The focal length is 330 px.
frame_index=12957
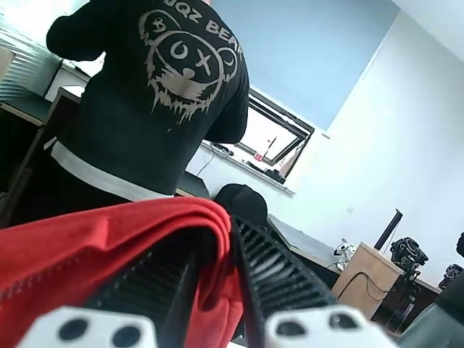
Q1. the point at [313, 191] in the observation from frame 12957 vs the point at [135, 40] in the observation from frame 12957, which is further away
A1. The point at [313, 191] in the observation from frame 12957

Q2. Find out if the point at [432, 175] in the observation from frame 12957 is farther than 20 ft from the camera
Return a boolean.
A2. False

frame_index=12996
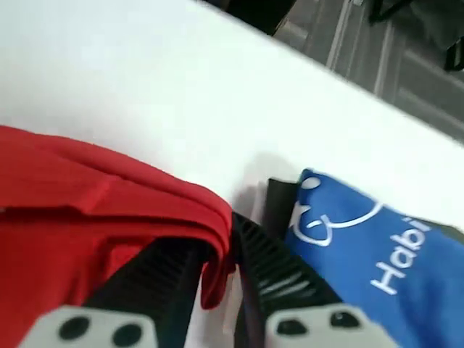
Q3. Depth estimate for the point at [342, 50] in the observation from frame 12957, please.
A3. Around 8.3 ft

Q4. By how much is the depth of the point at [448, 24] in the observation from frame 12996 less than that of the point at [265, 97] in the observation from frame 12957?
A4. 3.1 ft

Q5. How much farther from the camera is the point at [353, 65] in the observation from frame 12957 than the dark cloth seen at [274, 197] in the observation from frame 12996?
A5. 7.6 ft

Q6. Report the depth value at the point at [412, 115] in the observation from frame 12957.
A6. Around 9.0 ft

